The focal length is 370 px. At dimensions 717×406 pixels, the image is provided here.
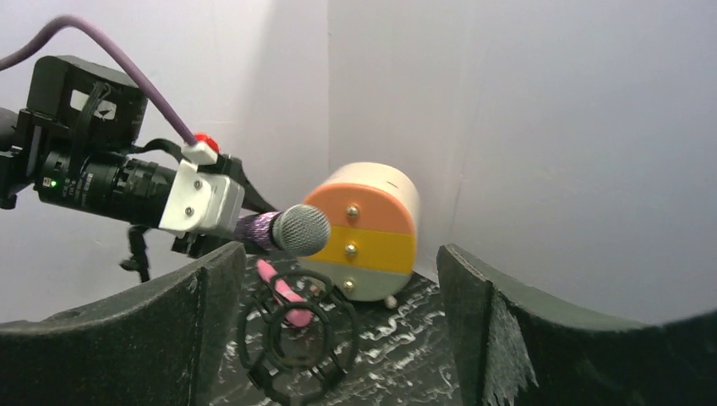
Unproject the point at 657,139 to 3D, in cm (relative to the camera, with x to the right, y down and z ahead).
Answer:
(41.8, -9.5, 50.8)

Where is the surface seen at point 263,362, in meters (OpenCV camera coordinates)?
(-0.074, 0.120, 0.282)

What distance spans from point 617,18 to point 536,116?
0.551ft

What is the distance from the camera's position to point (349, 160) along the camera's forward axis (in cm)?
97.7

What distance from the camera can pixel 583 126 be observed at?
0.571 m

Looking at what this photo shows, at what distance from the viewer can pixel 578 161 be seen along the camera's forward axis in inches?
23.05

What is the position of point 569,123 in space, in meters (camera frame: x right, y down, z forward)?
(0.338, -0.133, 0.585)

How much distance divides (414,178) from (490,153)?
7.56 inches

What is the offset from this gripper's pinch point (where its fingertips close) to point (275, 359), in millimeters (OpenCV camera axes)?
(-54, 94, 119)

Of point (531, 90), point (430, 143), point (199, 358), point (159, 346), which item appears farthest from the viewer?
point (430, 143)

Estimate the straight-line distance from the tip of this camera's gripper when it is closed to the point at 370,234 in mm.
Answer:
505

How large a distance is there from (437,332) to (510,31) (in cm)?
54.1

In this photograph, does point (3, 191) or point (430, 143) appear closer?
point (3, 191)

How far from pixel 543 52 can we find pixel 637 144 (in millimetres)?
201

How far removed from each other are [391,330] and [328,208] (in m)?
0.249

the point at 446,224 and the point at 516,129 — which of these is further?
the point at 446,224

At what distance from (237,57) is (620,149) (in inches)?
28.42

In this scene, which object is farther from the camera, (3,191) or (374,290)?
(374,290)

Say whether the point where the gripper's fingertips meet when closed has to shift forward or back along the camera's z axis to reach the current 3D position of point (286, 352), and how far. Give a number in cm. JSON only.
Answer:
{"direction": "forward", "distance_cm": 12.8}

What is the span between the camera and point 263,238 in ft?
1.197

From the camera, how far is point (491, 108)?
0.671 meters

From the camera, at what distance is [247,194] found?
14.43 inches

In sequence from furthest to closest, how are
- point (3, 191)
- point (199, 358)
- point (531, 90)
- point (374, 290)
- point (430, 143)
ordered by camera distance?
point (430, 143)
point (374, 290)
point (531, 90)
point (3, 191)
point (199, 358)

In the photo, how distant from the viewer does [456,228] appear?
77.9cm

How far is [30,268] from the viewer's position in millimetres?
617

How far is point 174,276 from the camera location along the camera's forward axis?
10.5 cm

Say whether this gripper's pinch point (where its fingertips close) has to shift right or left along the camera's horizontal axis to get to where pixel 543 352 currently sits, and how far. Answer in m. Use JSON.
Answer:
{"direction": "right", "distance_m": 0.042}
